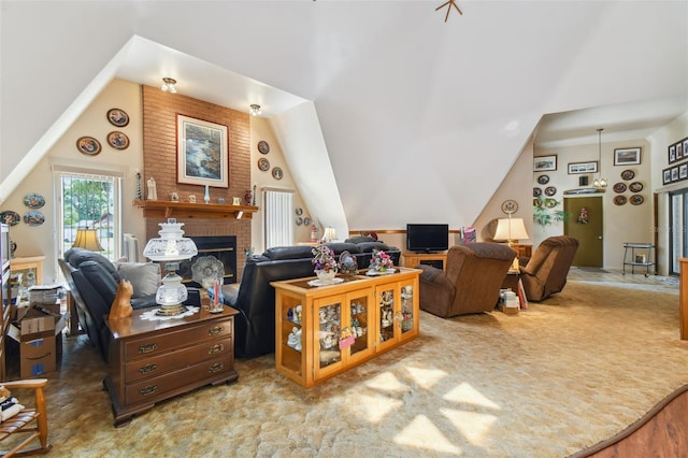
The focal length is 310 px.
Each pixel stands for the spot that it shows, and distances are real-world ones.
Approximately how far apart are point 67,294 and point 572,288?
7.58 meters

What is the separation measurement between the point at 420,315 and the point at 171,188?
4.50 metres

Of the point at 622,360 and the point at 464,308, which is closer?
the point at 622,360

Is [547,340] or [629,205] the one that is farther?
[629,205]

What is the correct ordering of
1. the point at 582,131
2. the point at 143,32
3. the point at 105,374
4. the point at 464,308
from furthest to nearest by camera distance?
the point at 582,131
the point at 464,308
the point at 143,32
the point at 105,374

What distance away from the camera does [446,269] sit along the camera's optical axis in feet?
12.5

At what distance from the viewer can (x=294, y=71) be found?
410cm

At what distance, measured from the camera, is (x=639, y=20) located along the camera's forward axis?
3990mm

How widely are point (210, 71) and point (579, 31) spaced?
16.8ft

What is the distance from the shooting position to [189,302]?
2766 mm

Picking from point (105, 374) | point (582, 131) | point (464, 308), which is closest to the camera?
point (105, 374)

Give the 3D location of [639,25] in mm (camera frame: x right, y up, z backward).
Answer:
(3879, 2678, -4027)

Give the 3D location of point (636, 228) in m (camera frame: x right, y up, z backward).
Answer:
(7.26, 0.01, -7.59)

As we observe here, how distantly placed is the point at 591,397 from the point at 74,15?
4754mm

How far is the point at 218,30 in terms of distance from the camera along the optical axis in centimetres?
325

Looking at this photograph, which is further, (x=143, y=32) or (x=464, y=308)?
(x=464, y=308)

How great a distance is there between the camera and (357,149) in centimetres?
539

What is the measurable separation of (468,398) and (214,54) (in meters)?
4.15

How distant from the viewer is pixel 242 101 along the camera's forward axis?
5.45 metres

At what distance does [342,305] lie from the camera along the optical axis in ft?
7.98

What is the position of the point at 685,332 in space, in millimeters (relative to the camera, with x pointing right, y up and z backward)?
(3468, -1054, -3113)

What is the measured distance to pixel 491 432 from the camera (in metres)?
1.75

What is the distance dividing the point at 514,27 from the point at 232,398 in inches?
212
